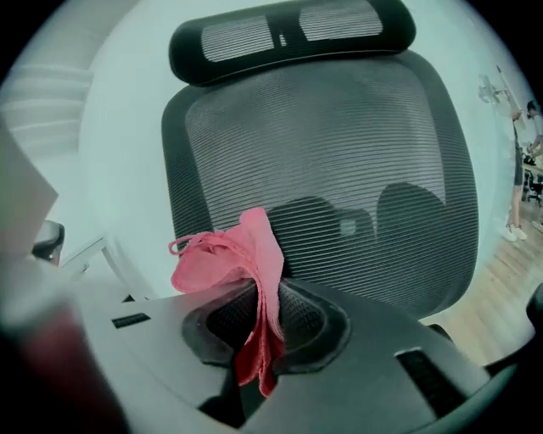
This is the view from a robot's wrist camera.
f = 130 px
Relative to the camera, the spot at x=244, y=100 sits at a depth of 6 inches.
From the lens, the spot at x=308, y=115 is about 5 inches away.
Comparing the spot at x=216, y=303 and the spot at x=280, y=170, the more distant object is the spot at x=280, y=170.
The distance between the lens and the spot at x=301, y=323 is 3 inches.
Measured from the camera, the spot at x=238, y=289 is 3 inches away.
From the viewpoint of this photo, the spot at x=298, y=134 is 5 inches away.
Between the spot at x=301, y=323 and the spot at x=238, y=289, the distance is 2 inches.
